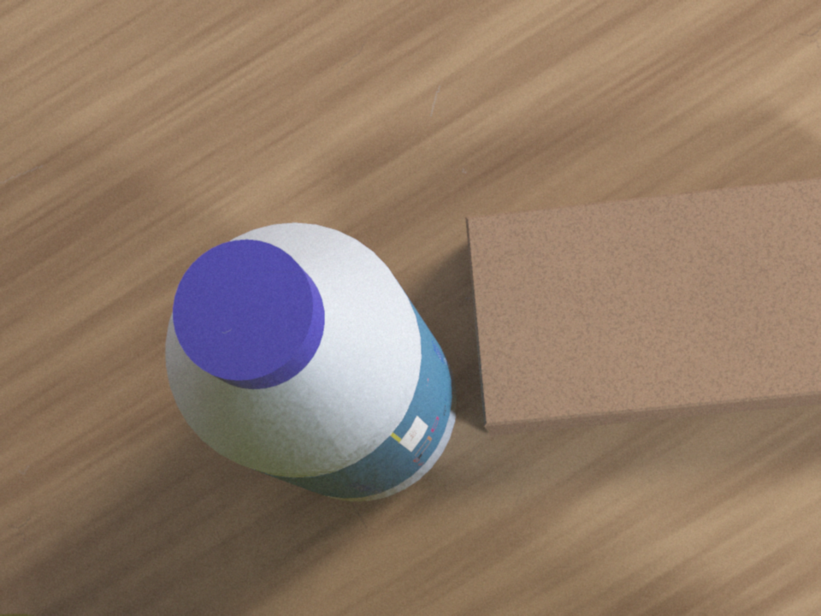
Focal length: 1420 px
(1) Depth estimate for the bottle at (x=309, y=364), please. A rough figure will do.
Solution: 308 mm
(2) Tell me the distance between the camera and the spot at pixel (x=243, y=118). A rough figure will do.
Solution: 457 mm
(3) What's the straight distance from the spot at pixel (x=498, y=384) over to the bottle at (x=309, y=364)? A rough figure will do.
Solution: 107 mm
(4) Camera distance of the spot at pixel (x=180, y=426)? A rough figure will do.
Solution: 439 mm
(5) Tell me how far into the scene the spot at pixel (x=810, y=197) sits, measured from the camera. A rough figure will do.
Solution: 402 mm
